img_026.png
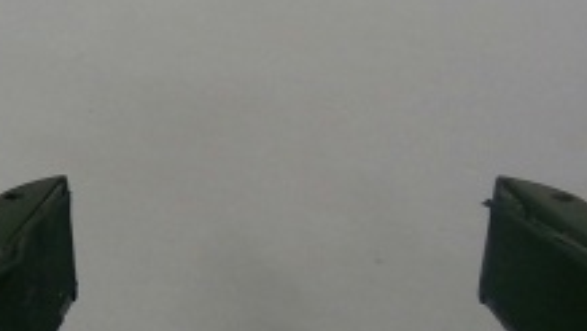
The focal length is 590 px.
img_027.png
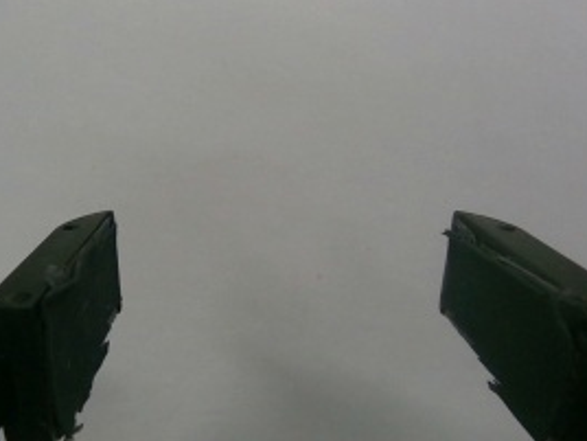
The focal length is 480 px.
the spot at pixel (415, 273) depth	16.9 centimeters
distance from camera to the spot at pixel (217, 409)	13.2 centimeters
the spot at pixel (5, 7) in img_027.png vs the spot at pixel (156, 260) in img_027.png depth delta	6.2 centimeters
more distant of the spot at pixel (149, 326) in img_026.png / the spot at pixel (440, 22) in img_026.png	The spot at pixel (440, 22) in img_026.png
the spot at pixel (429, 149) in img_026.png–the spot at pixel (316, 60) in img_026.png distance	4.6 centimeters
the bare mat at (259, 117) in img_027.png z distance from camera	20.0 centimeters
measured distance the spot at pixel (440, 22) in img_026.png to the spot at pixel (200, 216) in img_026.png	11.6 centimeters
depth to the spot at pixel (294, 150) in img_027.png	19.2 centimeters
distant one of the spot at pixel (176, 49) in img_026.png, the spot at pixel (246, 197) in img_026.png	The spot at pixel (176, 49) in img_026.png
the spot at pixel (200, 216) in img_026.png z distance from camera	15.4 centimeters
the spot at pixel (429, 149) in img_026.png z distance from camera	18.0 centimeters
